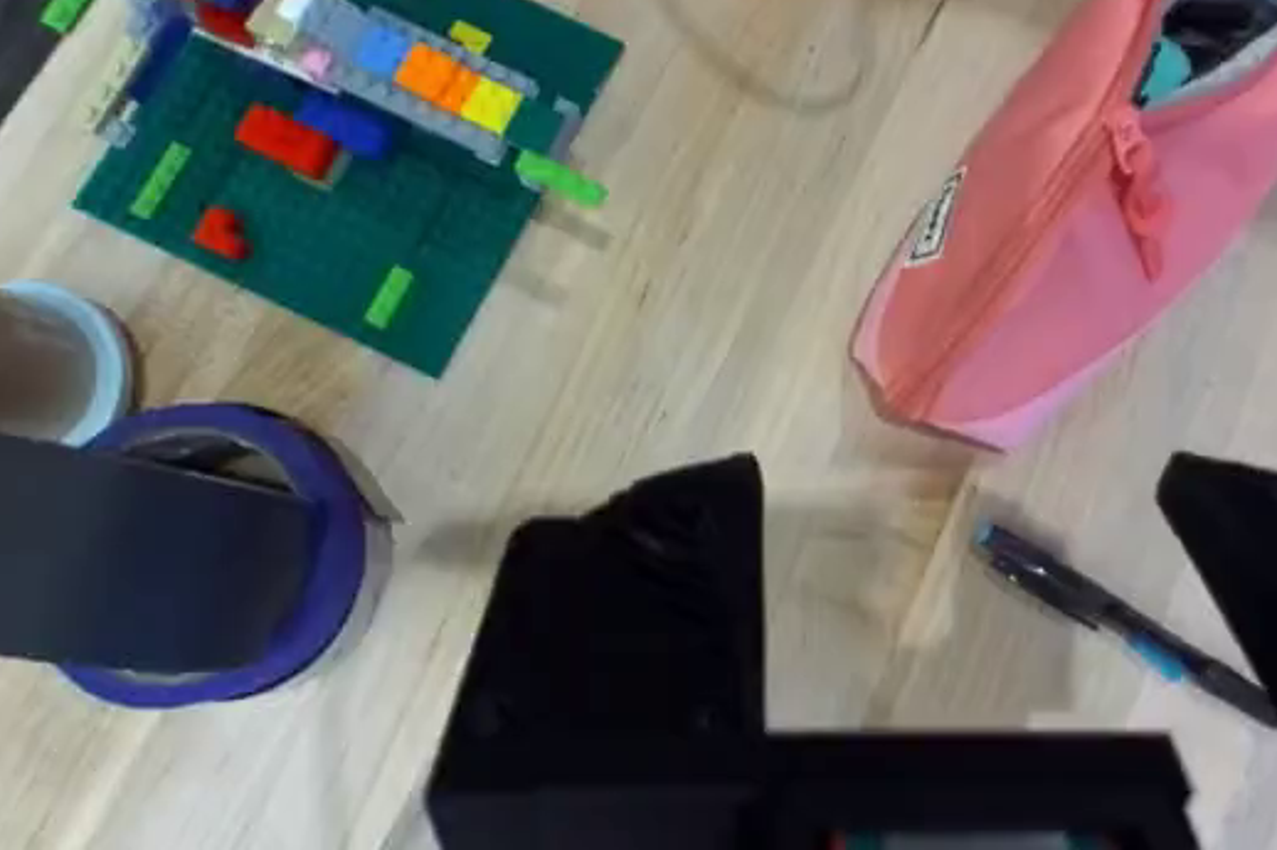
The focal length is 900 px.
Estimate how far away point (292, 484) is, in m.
0.287
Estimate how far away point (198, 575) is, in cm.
22.4
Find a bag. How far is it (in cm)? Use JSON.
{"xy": [1063, 237], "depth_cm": 28.5}
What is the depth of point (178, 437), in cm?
29.1
